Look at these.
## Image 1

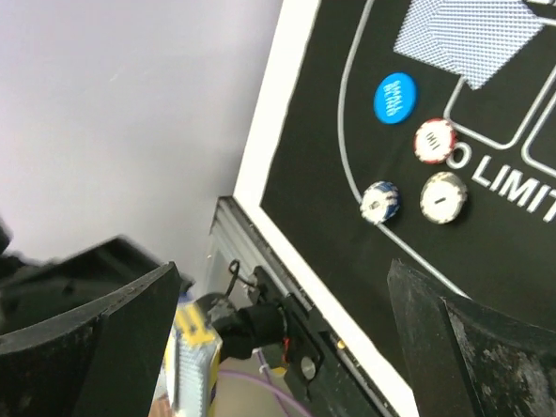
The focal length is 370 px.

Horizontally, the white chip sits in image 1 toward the right.
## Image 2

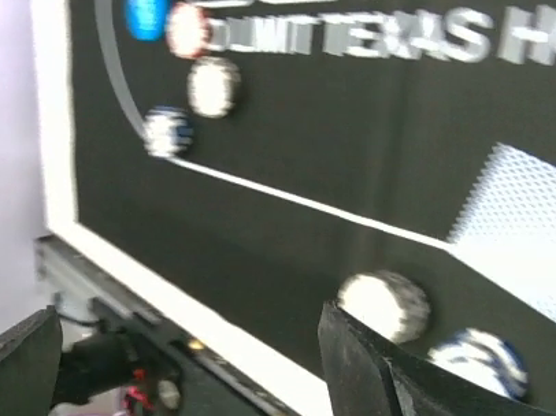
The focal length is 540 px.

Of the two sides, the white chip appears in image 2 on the left.
